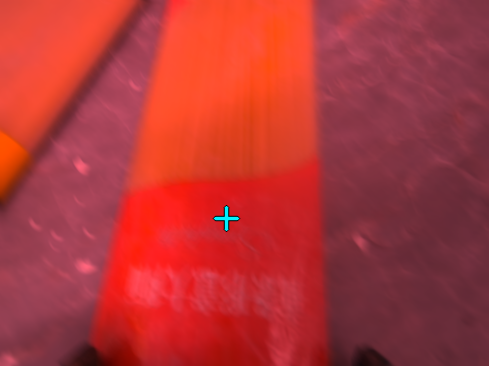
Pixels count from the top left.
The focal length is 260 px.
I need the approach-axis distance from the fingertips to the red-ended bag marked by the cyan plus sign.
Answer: 1.7 centimeters.
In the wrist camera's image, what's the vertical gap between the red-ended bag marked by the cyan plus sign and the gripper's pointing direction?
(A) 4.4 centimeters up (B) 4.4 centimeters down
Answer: (A) 4.4 centimeters up
